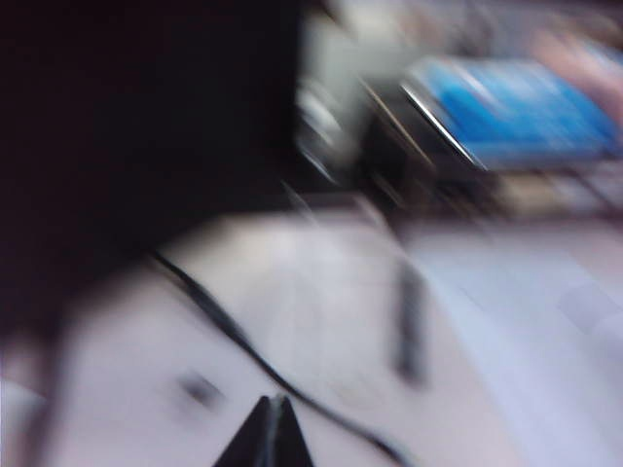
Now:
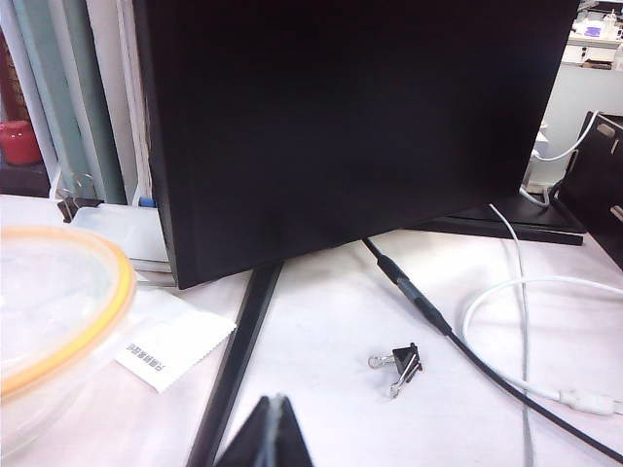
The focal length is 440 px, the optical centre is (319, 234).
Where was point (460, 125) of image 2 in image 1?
[218, 141]
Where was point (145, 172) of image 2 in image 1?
out of view
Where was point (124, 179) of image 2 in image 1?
out of view
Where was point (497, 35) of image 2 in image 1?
[233, 58]
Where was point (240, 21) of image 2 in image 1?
out of view
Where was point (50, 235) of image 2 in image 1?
out of view
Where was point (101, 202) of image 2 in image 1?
out of view
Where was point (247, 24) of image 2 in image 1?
out of view
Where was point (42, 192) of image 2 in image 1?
out of view
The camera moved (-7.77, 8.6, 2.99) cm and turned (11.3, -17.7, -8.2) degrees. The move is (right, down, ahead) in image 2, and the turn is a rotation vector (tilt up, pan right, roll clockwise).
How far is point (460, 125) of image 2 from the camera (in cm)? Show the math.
Same point in image 1: (218, 141)
Lens distortion: small
Corrected for the turn = (218, 141) rotated by (-11.3, 17.7, 8.2) degrees = (364, 227)
Shift in y = 227 - 125 = 102 px
Pixels from centre = 227 - 234 = -7 px
Depth = (focal length × move down - pixels from centre × move ahead) / shift = (440 × 8.6 - (-7) × 2.99) / 102 = (3784 - (-20.93)) / 102 = 3804.93 / 102 = 37.3 cm
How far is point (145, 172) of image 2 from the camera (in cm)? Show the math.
Same point in image 1: out of view, so can't triangulate
Depth ≈ 36.7 cm
